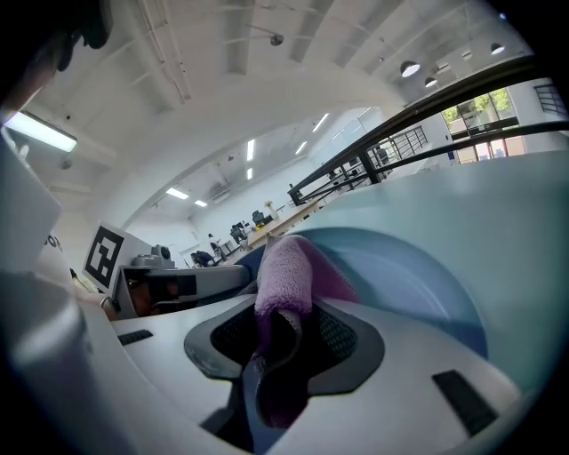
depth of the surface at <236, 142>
1.90 meters.

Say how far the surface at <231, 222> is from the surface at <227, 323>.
6.15 meters.

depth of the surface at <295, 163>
6.08 meters.

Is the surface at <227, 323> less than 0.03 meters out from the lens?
No.

